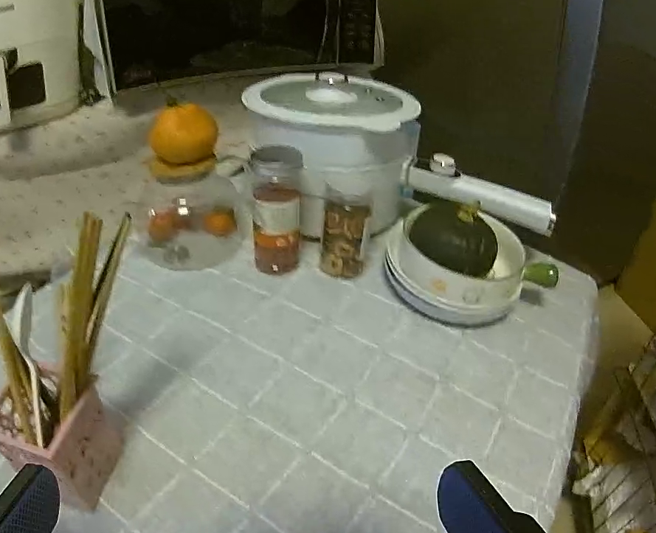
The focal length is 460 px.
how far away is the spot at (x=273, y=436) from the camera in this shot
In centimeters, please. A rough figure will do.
37 cm
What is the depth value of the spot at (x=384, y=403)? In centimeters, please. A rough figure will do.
41 cm
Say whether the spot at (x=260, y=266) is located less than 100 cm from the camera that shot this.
yes
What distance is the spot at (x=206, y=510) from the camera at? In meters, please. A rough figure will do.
0.31 m
